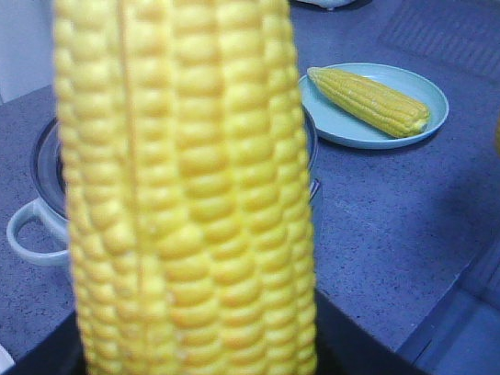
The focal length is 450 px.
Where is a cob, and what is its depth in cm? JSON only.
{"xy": [183, 135], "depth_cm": 7.2}
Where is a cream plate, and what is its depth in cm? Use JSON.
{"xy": [340, 128], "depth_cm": 59.9}
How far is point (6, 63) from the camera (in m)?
0.68
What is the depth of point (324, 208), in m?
0.50
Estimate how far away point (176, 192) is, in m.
0.07
